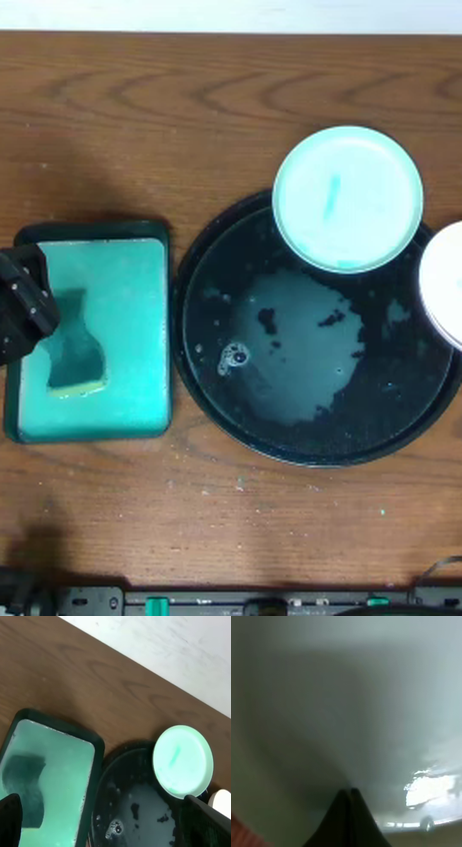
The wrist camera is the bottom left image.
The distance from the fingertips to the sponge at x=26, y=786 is 31.9 cm.
